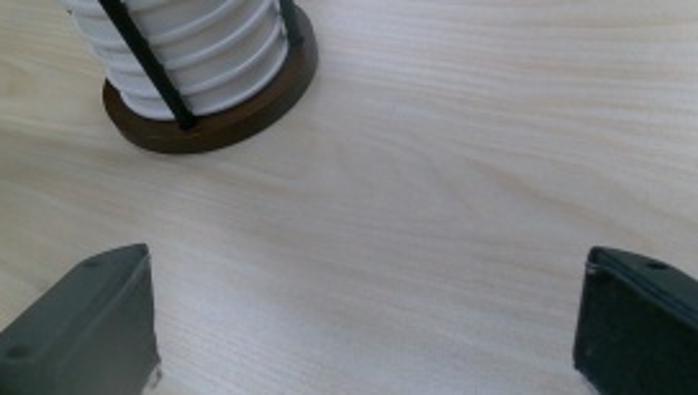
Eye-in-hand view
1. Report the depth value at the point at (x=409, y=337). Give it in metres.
0.177m
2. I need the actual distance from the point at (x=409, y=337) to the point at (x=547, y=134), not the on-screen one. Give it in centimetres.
9.8cm
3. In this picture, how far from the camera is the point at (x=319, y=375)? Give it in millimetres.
173mm
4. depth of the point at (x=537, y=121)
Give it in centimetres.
22.3cm
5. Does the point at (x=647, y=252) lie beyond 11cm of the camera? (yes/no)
yes
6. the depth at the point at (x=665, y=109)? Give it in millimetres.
216mm
